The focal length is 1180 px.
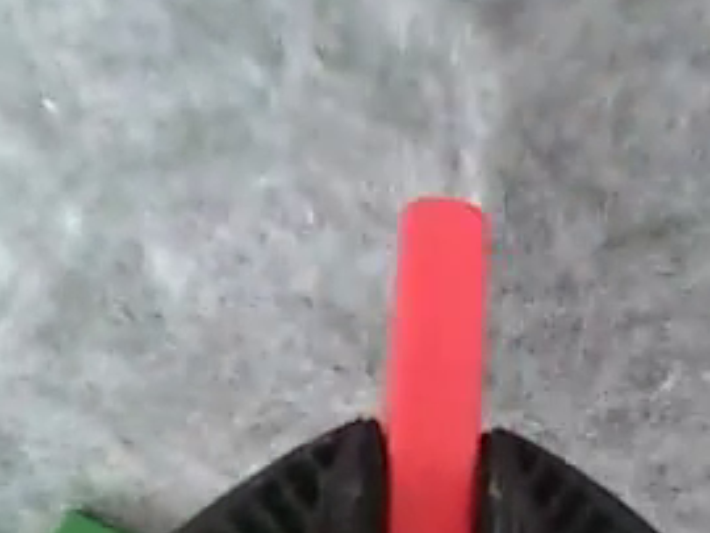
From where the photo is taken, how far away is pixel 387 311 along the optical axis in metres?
0.16

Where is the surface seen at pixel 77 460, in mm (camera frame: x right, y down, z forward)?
(-40, 28, 180)

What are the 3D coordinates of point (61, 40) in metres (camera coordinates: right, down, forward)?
(-0.037, -0.029, 0.158)

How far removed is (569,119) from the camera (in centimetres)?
15.1

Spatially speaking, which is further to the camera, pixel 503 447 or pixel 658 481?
pixel 658 481

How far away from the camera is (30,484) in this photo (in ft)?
0.60

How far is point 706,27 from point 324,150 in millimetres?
52

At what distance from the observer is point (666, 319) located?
0.520 feet

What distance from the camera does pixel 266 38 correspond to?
15.4 cm

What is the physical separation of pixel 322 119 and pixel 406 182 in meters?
0.01

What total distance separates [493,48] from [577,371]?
0.05m

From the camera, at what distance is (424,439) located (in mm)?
126

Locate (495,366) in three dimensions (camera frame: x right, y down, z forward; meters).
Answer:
(0.020, 0.014, 0.165)

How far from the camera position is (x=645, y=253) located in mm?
156

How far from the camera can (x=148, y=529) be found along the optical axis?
0.18 meters

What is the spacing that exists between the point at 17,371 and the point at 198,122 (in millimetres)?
47

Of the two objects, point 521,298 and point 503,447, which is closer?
point 503,447

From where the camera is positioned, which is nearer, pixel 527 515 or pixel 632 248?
pixel 527 515

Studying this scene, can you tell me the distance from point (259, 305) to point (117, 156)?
0.090 feet

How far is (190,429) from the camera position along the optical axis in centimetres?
17.5

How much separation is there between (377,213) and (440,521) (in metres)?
0.05
